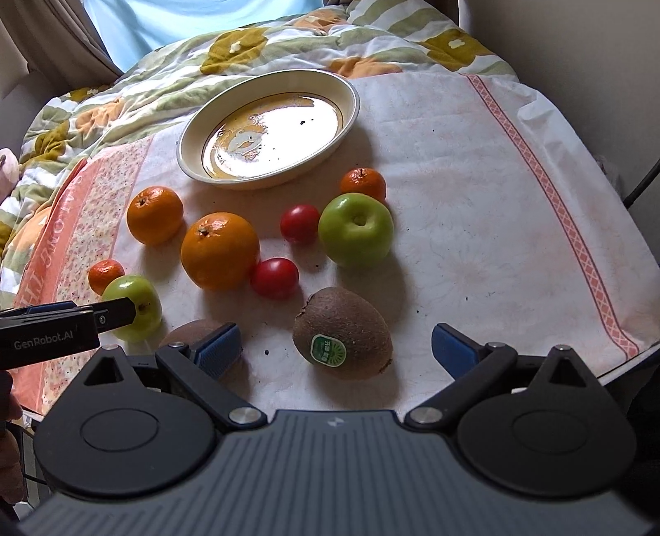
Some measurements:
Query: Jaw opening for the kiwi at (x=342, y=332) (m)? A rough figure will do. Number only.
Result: 0.06
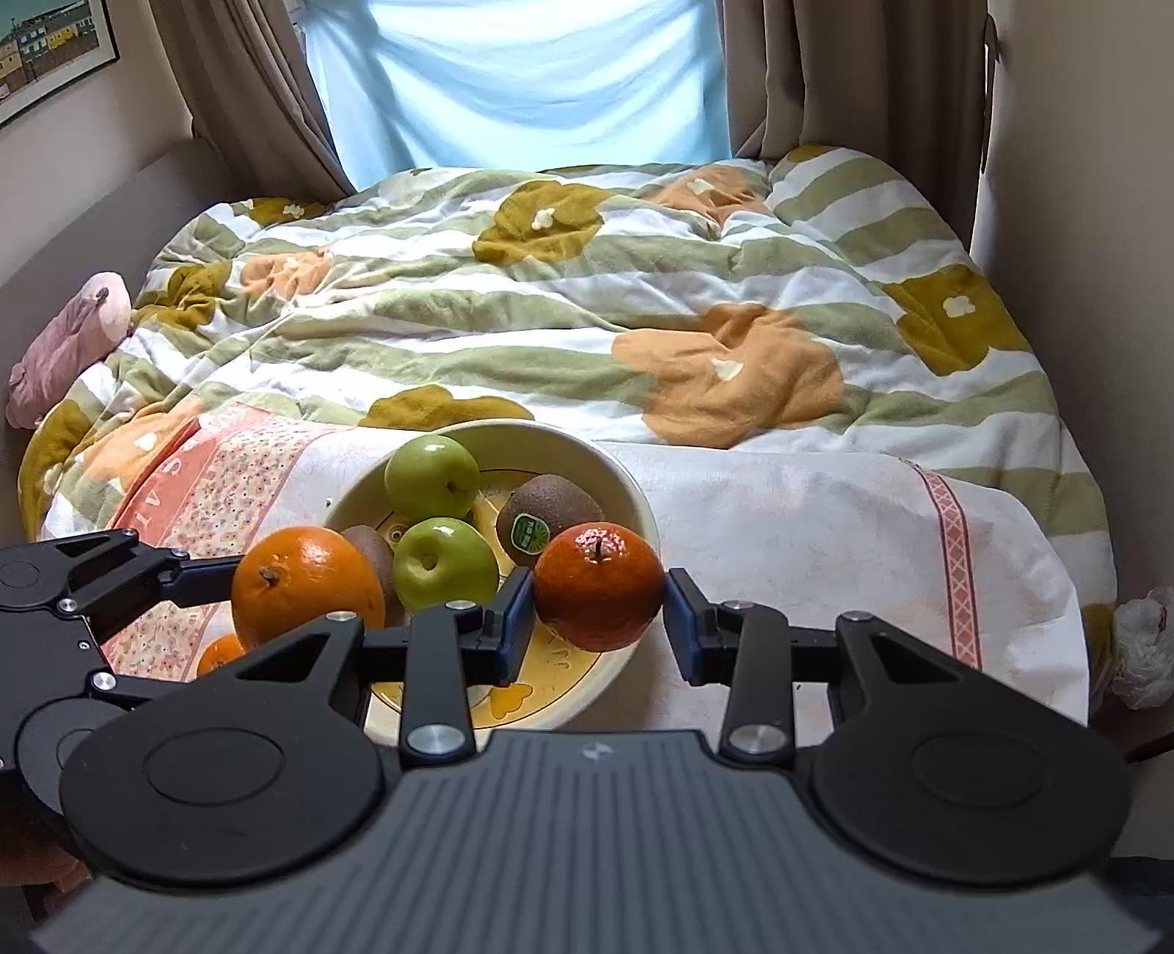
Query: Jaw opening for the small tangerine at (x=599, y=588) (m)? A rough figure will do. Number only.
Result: 0.03
